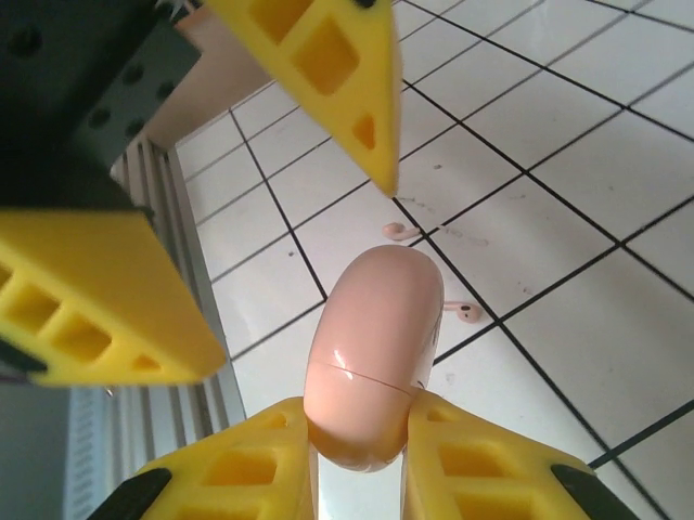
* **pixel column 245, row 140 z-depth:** 567 millimeters
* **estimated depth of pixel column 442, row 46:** 513 millimeters
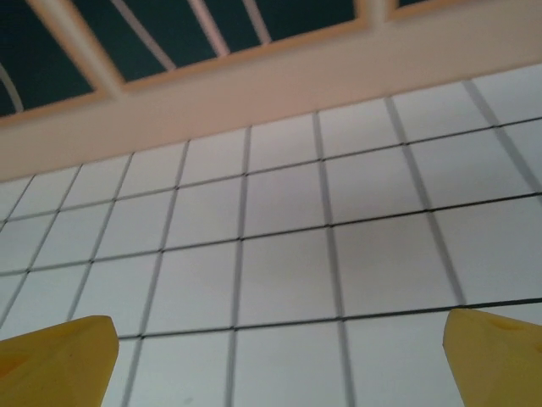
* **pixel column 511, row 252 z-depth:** 287 millimeters
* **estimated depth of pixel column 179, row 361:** 309 millimeters
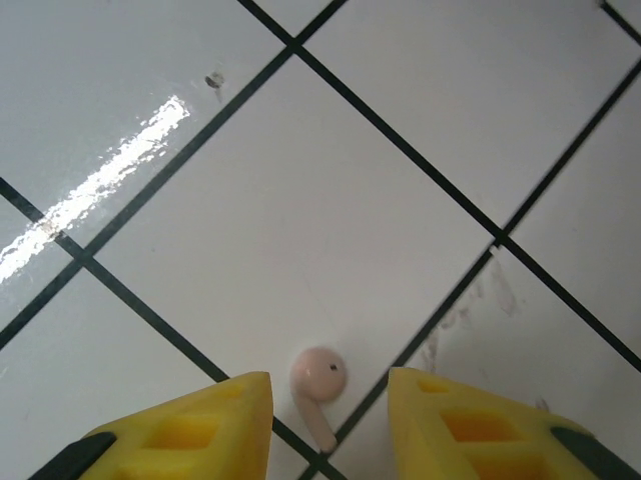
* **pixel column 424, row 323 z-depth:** 136 millimeters
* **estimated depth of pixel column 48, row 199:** 124 millimeters
